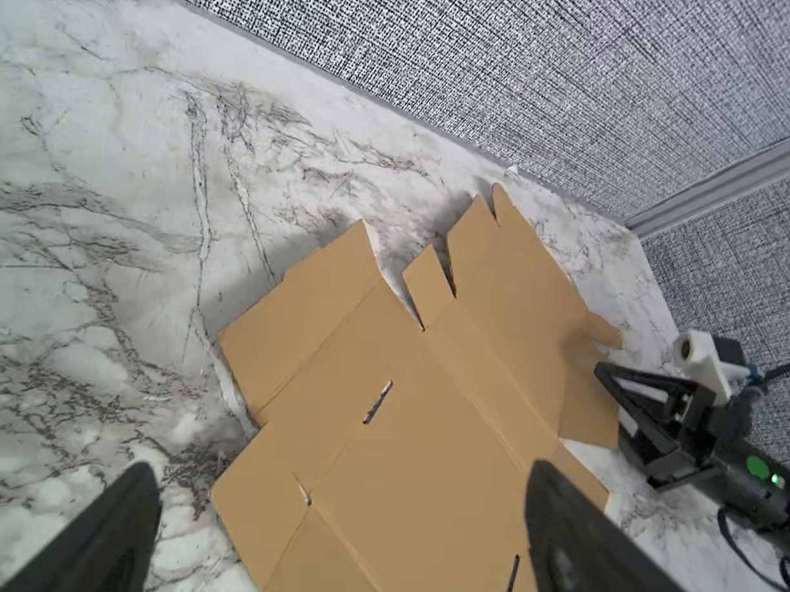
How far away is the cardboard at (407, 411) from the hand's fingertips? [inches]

8.5 inches.

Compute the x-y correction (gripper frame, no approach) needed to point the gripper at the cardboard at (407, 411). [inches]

2.0 inches right and 5.7 inches down.

